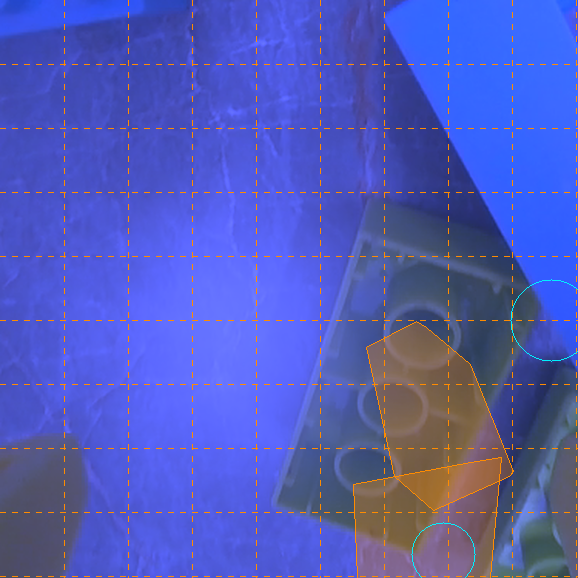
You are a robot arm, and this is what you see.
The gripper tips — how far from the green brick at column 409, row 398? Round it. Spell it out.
three centimetres
